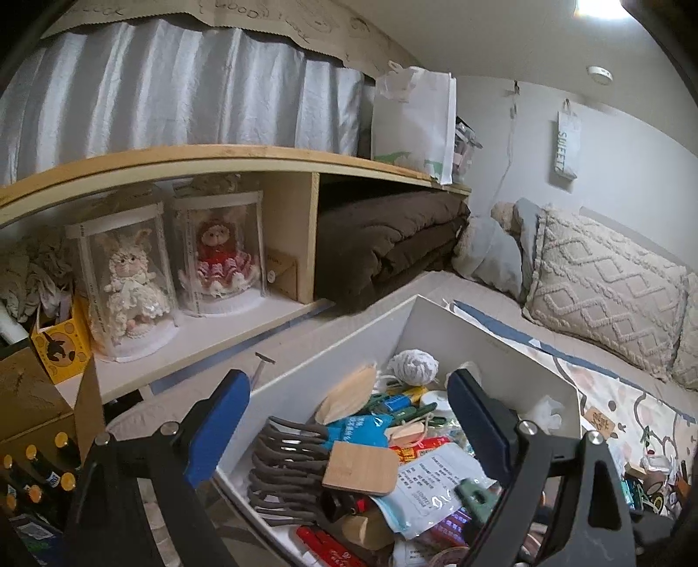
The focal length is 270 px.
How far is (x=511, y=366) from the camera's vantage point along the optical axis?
28.5cm

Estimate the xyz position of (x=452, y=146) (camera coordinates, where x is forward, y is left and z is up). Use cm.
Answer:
(71.0, -34.1, 49.1)

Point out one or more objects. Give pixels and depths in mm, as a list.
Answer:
- white box (489,349): 300 mm
- brown blanket (393,236): 519 mm
- wooden shelf (196,157): 251 mm

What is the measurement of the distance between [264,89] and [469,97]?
103.8cm

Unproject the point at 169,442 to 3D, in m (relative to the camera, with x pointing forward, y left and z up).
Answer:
(0.061, 0.055, -0.044)

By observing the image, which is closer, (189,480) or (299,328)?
(189,480)

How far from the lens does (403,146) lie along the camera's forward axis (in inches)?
29.08

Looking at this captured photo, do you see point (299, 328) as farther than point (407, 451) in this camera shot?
Yes

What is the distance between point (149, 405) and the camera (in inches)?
10.67

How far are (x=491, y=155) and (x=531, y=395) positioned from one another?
3.909 feet

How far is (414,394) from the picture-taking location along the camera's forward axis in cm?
31.5

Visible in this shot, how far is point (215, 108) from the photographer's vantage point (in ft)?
1.53

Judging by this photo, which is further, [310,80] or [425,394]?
[310,80]

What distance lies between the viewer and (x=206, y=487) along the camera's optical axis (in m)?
0.18

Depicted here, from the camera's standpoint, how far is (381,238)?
0.50 meters

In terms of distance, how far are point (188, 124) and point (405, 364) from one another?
0.66 meters

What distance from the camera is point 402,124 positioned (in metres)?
0.71

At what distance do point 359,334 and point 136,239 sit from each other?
35.5 cm
